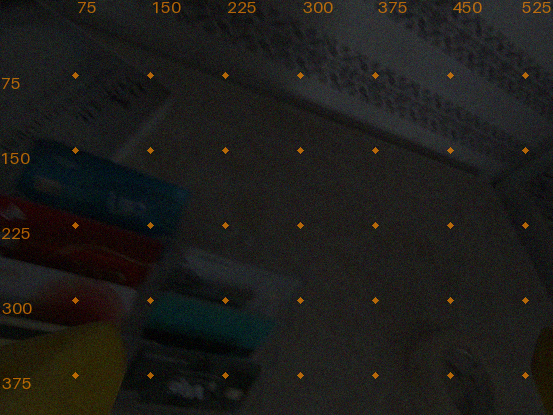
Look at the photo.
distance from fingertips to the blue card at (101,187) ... 20.5cm
